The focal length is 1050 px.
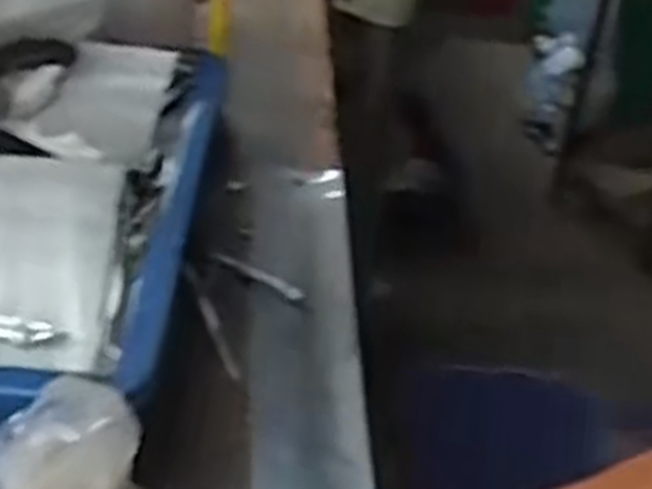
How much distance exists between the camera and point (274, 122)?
730mm

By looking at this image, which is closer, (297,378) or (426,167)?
(297,378)

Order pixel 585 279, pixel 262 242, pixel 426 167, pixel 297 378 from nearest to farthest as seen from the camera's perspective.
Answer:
1. pixel 297 378
2. pixel 262 242
3. pixel 585 279
4. pixel 426 167

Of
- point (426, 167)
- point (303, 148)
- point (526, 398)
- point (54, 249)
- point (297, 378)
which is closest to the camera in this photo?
point (54, 249)

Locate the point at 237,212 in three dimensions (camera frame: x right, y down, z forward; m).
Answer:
(-0.052, -0.019, 0.621)

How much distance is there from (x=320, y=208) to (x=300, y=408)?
0.165 m

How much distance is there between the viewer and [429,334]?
1.376m

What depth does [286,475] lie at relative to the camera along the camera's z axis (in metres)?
0.450

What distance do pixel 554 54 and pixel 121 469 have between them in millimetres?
1989

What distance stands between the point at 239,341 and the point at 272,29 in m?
0.396

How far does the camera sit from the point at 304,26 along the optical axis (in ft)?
2.877

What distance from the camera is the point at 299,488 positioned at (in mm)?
446

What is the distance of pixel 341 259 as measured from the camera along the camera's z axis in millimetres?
582

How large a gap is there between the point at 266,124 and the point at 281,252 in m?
0.165

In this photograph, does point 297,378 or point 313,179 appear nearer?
point 297,378

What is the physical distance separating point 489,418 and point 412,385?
0.104 metres

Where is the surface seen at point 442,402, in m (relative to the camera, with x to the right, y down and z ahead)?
(0.147, 0.201, 1.315)

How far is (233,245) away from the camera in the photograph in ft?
1.949

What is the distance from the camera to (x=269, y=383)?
0.494 metres

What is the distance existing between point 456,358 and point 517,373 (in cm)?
8.0

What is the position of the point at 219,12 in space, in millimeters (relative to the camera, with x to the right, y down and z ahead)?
(-83, -180, 825)

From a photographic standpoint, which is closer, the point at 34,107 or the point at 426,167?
the point at 34,107

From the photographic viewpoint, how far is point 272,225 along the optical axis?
0.607m
